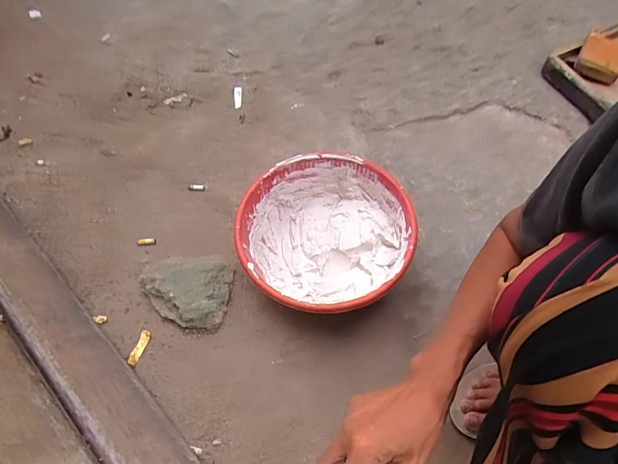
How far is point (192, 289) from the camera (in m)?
0.58
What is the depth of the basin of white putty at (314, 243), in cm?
60.6
